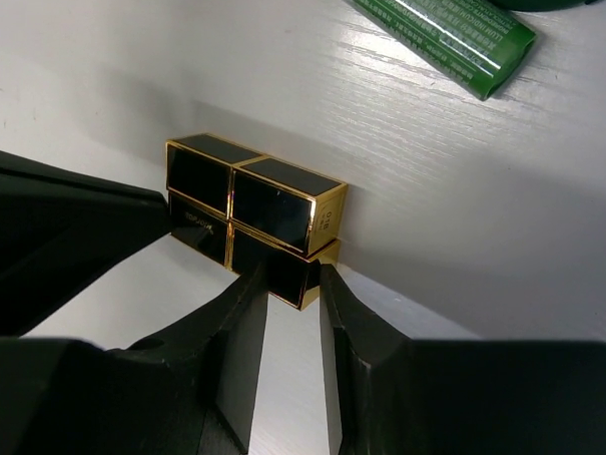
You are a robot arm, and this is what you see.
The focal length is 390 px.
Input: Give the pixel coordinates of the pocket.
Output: I can't spot any pocket.
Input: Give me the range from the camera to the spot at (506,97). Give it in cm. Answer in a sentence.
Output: The depth is 10.5cm.
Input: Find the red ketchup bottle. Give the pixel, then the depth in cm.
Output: I can't spot any red ketchup bottle.
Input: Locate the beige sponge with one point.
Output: I can't answer that: there isn't a beige sponge in the photo.
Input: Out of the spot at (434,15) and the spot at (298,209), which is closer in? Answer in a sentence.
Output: That would be the spot at (434,15).
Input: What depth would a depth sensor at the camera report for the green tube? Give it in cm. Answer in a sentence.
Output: Its depth is about 9.4cm.
